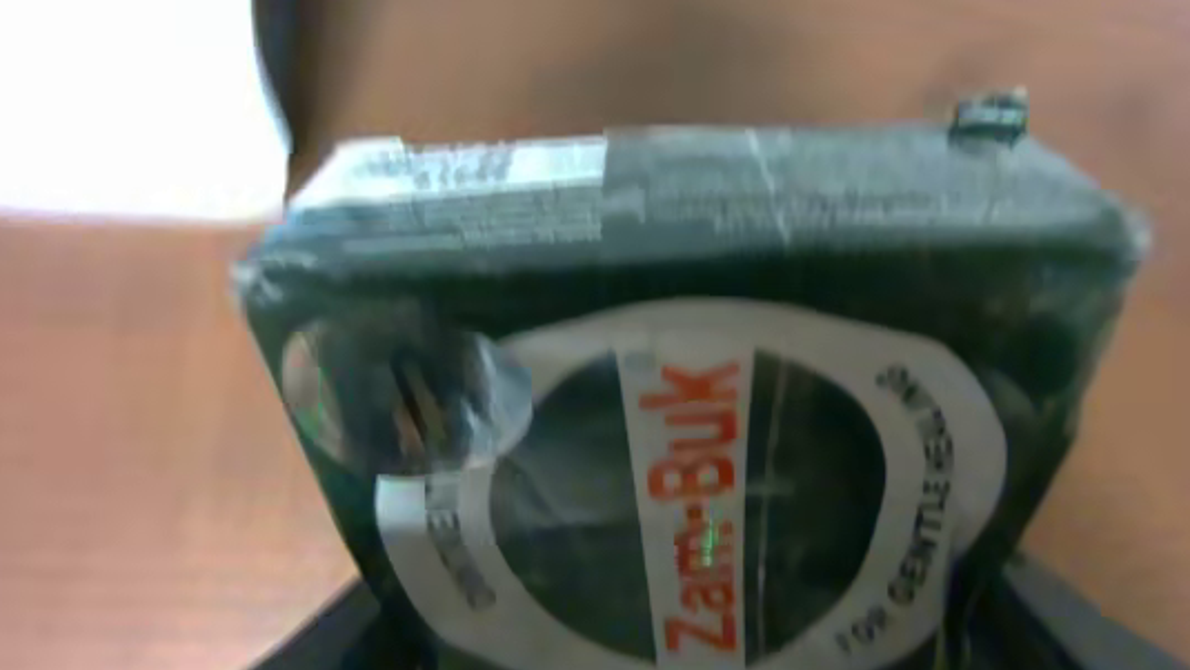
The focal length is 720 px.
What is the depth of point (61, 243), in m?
0.193
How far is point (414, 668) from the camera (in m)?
0.069
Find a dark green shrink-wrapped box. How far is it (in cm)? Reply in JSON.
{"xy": [681, 359], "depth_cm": 5.5}
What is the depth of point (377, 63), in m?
0.228
